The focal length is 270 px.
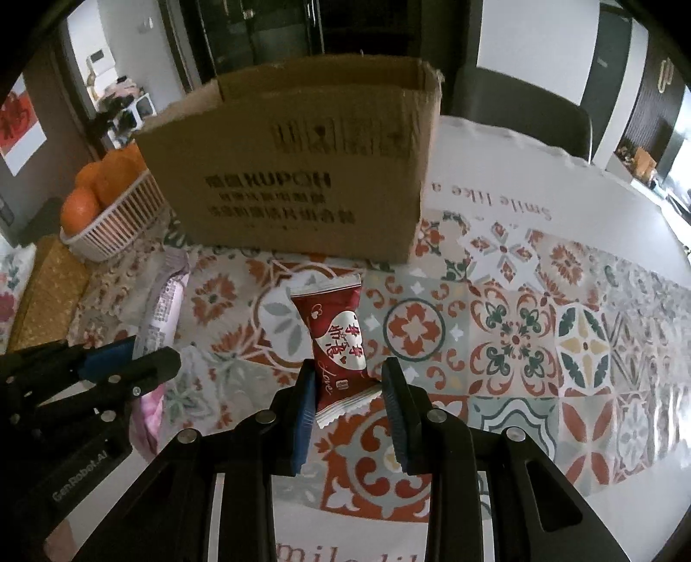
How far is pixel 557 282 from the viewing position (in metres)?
0.216

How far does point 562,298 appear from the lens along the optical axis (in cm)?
20.7

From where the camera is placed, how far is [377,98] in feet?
0.348

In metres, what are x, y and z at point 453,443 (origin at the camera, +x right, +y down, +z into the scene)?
(0.029, 0.041, 0.062)

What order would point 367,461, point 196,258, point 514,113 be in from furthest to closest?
point 514,113
point 196,258
point 367,461

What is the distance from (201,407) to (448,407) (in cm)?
19.3

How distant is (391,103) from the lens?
0.108m

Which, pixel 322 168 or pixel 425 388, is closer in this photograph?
pixel 322 168

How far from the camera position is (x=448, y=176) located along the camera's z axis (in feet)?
0.979

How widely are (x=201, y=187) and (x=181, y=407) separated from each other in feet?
0.604

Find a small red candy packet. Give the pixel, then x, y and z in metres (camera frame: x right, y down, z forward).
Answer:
(337,337), at (-0.005, 0.017, 0.112)

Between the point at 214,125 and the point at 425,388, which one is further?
the point at 425,388

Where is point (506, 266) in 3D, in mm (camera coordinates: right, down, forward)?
(155, -31, 228)

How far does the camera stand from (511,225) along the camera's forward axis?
0.834 feet

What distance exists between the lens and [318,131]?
12.9cm

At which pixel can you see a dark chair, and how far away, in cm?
(518, 117), 38.0 cm

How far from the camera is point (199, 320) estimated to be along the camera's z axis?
0.218 meters

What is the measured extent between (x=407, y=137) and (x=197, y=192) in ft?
0.561

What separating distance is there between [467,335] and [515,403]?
70 millimetres
